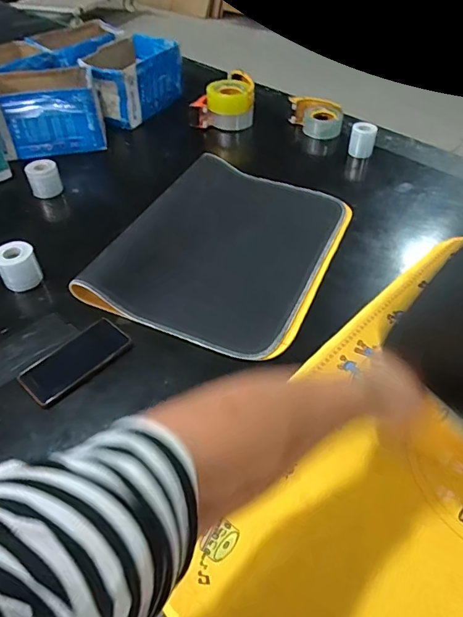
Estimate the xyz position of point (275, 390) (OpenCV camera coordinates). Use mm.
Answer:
(35, 64, 353)

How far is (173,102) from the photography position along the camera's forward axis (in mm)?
1400

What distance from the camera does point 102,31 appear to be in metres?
1.461

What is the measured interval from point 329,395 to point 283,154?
43.70 inches

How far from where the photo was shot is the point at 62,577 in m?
0.203

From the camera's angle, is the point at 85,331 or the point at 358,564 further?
the point at 85,331

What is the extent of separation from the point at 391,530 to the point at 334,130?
1.053 metres

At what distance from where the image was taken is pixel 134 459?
0.900 feet

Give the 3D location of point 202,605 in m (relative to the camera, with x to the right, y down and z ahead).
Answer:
(-0.029, 0.298, 0.452)

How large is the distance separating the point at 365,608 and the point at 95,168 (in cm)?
113.5

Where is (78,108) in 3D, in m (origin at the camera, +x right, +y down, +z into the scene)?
(-0.378, -0.494, 1.111)

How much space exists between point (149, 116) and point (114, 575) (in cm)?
132.1

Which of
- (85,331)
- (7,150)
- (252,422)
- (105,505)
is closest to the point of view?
(105,505)

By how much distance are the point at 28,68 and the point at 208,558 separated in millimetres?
1297

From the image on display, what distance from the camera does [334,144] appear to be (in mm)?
1262

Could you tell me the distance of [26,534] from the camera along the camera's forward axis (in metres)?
0.201

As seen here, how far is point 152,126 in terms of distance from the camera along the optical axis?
1.311m

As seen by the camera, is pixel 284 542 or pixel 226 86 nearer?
pixel 284 542

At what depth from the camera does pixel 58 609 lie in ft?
0.632

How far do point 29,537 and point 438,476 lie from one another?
0.493 metres

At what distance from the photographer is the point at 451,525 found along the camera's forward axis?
50.6 centimetres

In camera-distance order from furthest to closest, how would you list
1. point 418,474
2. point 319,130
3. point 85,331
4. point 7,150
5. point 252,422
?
1. point 319,130
2. point 7,150
3. point 85,331
4. point 418,474
5. point 252,422
